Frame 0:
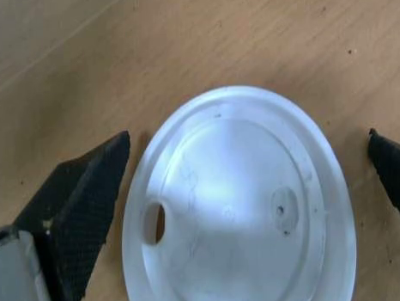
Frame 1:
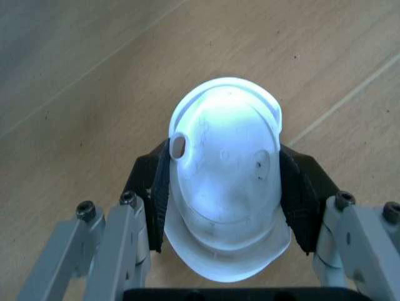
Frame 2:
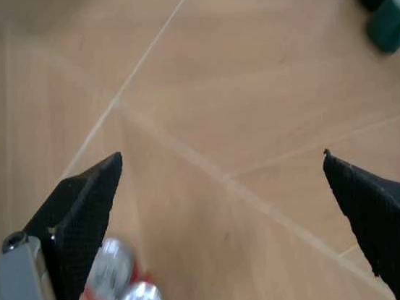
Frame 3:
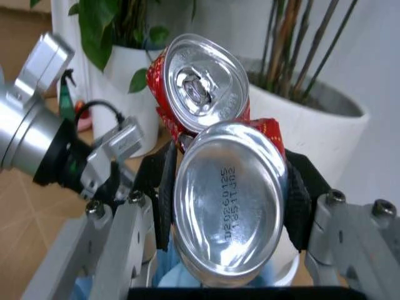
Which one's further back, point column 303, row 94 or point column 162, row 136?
Point column 162, row 136
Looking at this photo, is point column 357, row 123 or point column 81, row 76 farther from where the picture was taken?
Point column 81, row 76
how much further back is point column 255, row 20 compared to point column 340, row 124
55.2 cm
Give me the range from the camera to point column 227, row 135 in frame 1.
14.0 cm
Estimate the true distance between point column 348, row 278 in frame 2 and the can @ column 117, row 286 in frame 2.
35.9 cm
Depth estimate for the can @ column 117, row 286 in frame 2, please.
25.9 cm
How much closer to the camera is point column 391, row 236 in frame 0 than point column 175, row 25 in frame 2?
37.2 cm
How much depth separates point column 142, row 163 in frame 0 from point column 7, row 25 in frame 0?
4.8 cm
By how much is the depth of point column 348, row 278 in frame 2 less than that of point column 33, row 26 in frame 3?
71.4 cm
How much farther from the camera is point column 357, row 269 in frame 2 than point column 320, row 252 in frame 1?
29.5 cm
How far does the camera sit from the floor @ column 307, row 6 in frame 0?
14.1 cm
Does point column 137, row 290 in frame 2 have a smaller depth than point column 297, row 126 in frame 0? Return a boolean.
False
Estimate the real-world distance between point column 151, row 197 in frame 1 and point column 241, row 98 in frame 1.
8.4 cm
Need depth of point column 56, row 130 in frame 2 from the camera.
35.1 cm
